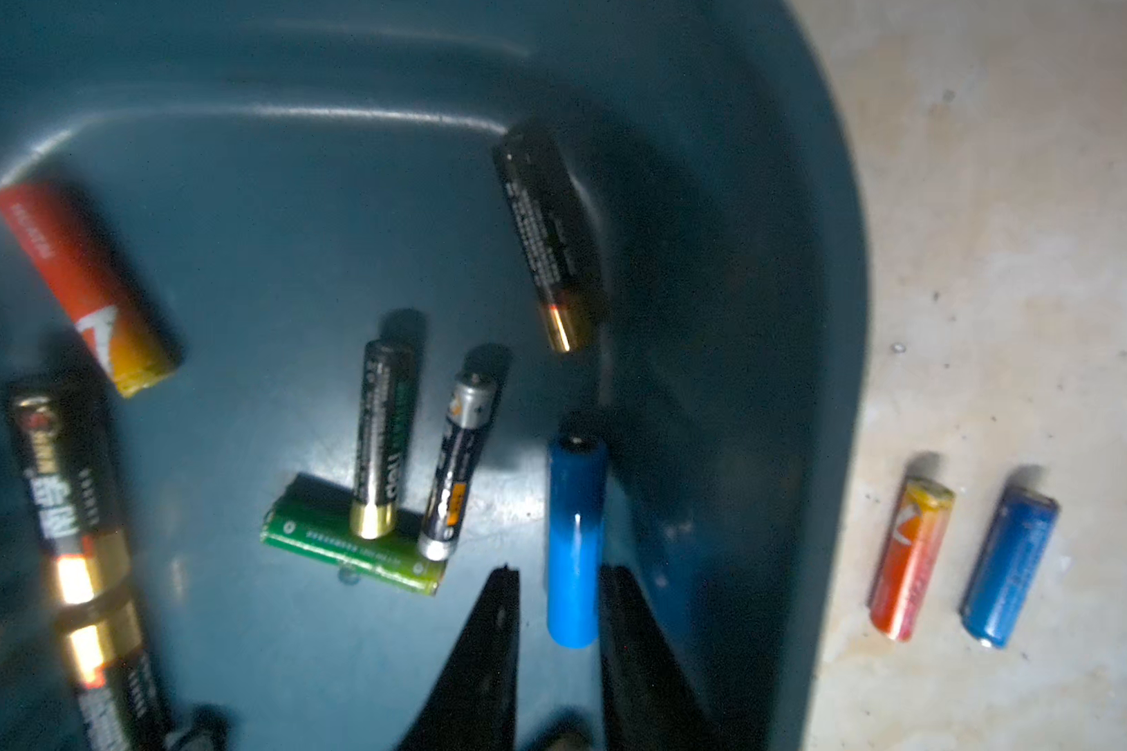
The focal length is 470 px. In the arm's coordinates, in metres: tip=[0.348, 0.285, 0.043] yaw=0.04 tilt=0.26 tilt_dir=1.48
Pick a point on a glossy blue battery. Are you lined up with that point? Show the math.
Glossy blue battery: at (572, 534)
Where the gripper would land: (535, 517)
Gap right in the picture ≈ 0.008 m
Gap up in the picture ≈ 0.004 m
Picture right, in the arm's axes = (cos(yaw), sin(yaw)) = (cos(0.04), sin(0.04)) = (0.999, 0.040)
Picture up, in the arm's axes = (-sin(yaw), cos(yaw)) = (-0.040, 0.999)
Move = gap right × picture right + gap up × picture up = 0.008 × (0.999, 0.040) + 0.004 × (-0.040, 0.999) = (0.008, 0.004) m
Goal = tip + move = (0.348, 0.285) + (0.008, 0.004) = (0.356, 0.289) m
Distance to move = √(0.008² + 0.004²) = 0.009 m
Lined up (within 0.02 m)? 0.009 < 0.02, so yes
